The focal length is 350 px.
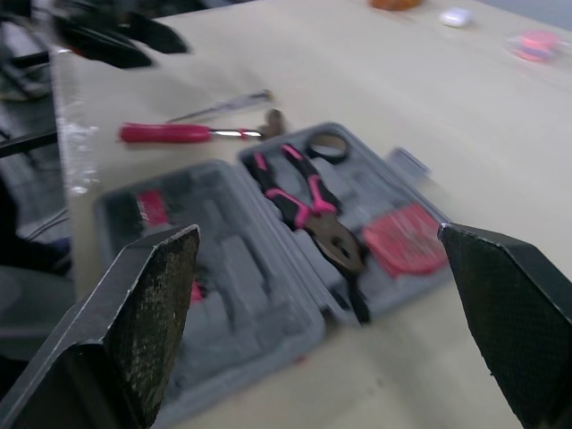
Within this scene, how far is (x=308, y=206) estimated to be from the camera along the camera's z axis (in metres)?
0.289

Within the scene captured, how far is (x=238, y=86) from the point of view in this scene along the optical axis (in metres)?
0.469

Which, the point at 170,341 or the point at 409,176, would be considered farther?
the point at 409,176

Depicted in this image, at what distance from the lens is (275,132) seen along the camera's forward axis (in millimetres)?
362

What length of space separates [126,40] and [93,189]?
0.142 meters

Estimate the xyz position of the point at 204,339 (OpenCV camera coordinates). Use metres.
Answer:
(-0.052, 0.078, 0.220)

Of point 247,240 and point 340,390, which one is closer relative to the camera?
point 340,390

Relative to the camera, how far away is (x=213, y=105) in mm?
435

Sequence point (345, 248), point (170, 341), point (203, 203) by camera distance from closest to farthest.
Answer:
point (170, 341) → point (345, 248) → point (203, 203)

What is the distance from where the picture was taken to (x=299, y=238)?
0.263 metres

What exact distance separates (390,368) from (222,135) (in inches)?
11.08

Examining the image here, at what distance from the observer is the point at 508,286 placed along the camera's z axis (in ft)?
0.232

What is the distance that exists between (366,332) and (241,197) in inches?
5.76

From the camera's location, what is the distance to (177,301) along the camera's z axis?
8.2cm

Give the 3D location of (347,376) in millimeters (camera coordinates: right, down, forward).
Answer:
(36, 98, 210)

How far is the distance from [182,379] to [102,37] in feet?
0.957

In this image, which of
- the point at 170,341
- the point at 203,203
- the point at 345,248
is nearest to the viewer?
the point at 170,341

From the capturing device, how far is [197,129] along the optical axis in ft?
1.228

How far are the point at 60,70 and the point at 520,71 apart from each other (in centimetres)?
67.2

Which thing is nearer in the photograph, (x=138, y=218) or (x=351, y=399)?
(x=351, y=399)

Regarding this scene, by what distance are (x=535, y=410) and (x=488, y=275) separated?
26 mm

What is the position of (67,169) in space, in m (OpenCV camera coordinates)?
(-0.230, -0.047, 0.365)

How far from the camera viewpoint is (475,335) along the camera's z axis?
0.086 m
